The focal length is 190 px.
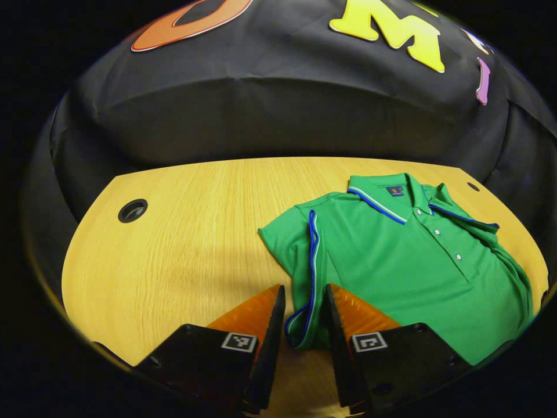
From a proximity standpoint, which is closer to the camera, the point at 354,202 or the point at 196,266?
the point at 196,266

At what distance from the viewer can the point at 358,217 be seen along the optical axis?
209mm

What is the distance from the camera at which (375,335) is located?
56mm

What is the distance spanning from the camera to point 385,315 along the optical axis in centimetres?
7.8

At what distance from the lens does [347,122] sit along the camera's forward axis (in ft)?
1.028

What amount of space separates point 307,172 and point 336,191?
0.069 m

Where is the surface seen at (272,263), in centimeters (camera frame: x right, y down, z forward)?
(-0.6, 5.5, 16.1)

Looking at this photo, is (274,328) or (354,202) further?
(354,202)

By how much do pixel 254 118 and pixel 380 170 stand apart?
0.884 ft

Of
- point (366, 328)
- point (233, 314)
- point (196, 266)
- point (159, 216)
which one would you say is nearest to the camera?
point (366, 328)

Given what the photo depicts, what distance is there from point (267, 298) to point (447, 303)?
17.2cm

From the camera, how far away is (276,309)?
10.1cm

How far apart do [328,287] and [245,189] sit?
0.182 m

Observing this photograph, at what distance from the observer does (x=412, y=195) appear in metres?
0.257

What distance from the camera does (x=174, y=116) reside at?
258 millimetres

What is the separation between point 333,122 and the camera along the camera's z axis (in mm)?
312

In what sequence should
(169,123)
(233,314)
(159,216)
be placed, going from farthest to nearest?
(169,123), (159,216), (233,314)

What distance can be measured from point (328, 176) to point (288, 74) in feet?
0.715

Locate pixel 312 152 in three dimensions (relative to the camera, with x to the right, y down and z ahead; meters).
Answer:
(0.067, -0.133, 0.362)

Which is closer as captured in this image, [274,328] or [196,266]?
[274,328]

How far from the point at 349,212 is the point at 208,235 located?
6.57 inches

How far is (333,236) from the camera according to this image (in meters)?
0.183

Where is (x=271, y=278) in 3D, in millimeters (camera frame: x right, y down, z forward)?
(-8, 67, 147)
